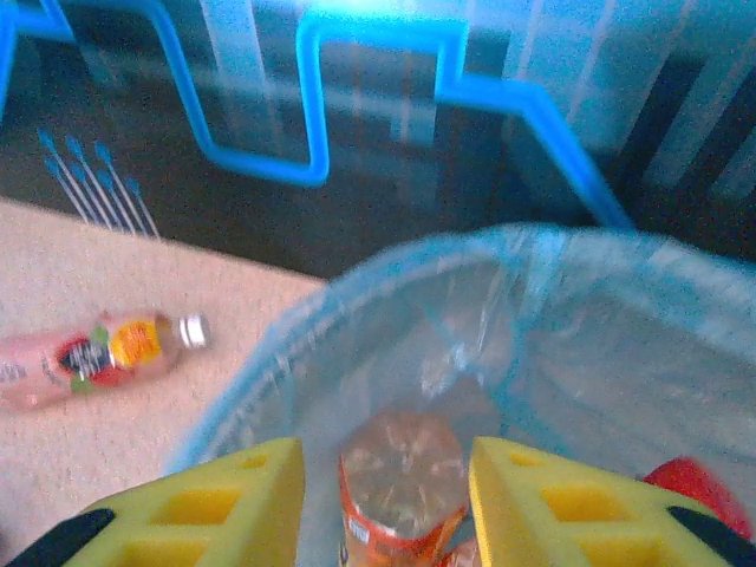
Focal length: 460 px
- end effector to the orange juice bottle @ (403, 477) axial: 79 millimetres.
- the orange juice bottle @ (403, 477) alignment move from the gripper axis: Right by 9 millimetres / down by 95 millimetres.
